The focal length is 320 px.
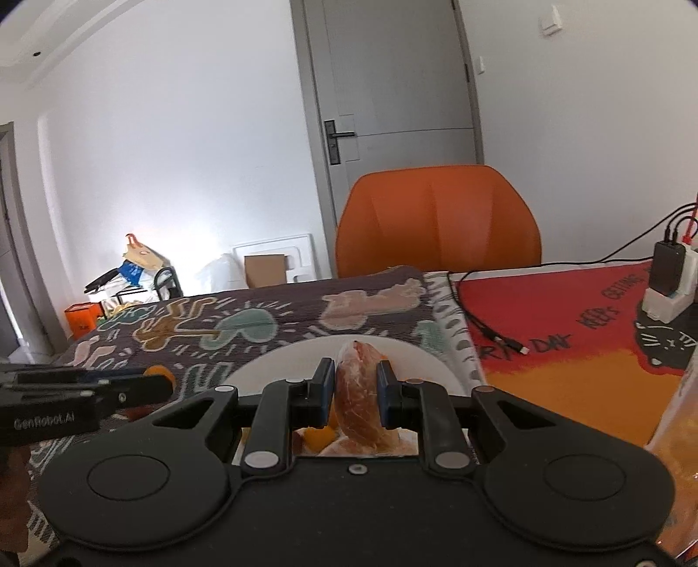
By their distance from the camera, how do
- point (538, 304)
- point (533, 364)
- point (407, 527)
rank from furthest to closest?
point (538, 304)
point (533, 364)
point (407, 527)

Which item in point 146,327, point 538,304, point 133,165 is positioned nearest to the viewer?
point 538,304

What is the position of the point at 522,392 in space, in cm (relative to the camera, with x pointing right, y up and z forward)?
(14.9, -9.4, 25.9)

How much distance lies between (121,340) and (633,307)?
794 mm

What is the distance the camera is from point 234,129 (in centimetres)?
151.9

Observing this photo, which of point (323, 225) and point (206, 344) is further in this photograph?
point (323, 225)

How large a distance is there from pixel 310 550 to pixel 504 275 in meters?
0.51

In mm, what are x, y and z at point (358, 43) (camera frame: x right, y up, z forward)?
(1, 1256, 1321)

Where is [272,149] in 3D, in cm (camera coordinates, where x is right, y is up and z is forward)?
(-45.4, 73.3, 156.3)

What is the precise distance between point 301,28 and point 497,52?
0.99 meters

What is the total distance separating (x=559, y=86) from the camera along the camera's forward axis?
704 mm

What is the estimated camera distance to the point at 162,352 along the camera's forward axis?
0.39 m

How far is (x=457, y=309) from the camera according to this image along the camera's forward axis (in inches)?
14.94

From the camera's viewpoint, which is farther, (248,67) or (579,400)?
(248,67)

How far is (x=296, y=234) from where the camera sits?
1.74 meters

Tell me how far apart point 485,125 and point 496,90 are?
9.76 inches

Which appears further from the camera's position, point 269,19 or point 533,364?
point 269,19

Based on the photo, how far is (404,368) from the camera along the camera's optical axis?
0.27m

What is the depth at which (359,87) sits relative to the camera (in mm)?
1424

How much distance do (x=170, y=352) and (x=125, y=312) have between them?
281 millimetres

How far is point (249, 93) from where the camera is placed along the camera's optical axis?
1438mm

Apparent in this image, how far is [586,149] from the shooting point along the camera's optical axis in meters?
0.69

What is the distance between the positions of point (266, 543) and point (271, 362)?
10.43 inches
